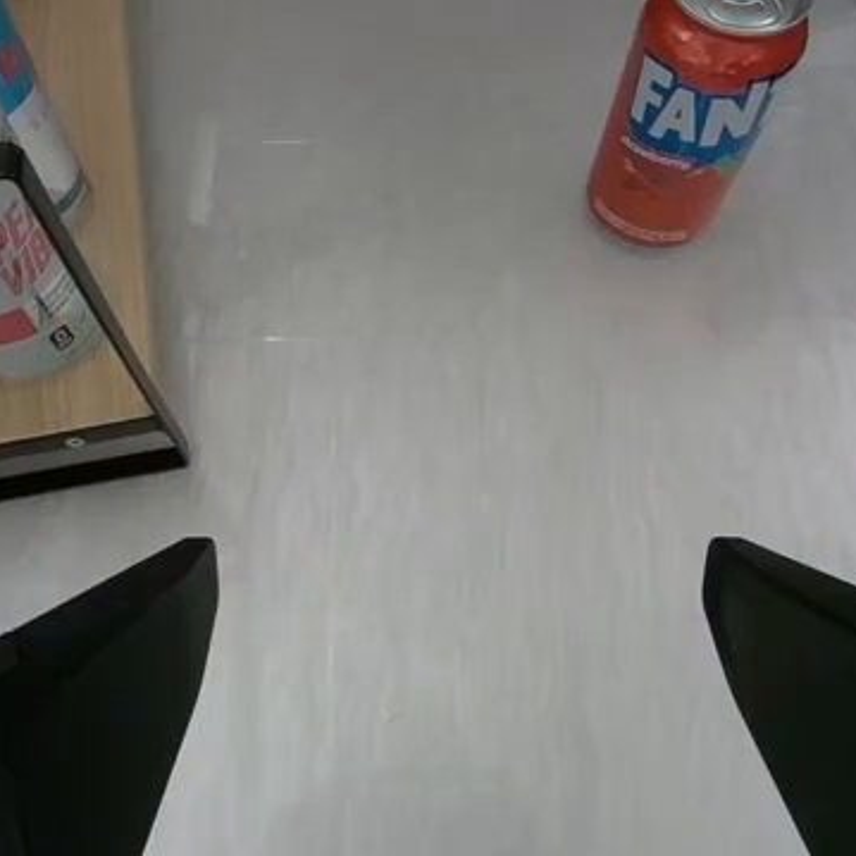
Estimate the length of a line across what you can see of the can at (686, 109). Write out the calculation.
True span ~ 6.0 cm
Opposite edges: (618, 87), (756, 132)
Span in pixels = sqrt((756 - 618)**2 + (132 - 87)**2) = 145 px
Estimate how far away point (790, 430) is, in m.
0.34
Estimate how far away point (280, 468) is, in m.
0.34
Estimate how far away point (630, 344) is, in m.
0.36
